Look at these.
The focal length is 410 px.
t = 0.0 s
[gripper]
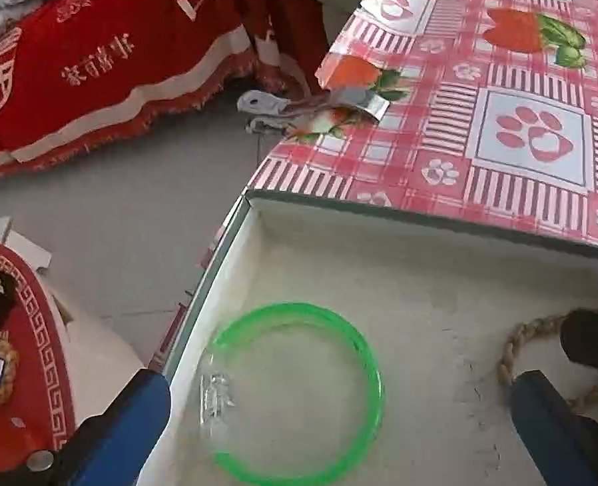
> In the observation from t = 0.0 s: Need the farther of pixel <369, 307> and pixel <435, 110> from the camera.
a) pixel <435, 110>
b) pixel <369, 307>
a)
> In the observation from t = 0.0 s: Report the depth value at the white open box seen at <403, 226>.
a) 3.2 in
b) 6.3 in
b)
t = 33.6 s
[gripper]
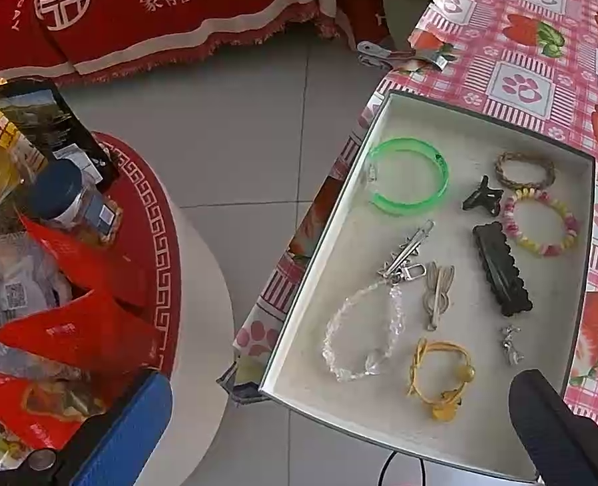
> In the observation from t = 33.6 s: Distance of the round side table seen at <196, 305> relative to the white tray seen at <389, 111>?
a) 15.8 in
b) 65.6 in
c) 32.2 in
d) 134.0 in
a)
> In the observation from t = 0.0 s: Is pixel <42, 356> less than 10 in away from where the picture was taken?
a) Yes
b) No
b)
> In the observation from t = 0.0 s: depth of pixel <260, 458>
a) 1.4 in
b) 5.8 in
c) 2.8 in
b)
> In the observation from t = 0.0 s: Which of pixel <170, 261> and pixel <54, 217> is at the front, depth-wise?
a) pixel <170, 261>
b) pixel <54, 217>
a)
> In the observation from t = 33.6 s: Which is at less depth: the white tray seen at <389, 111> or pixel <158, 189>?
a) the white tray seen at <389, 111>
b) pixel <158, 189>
a)
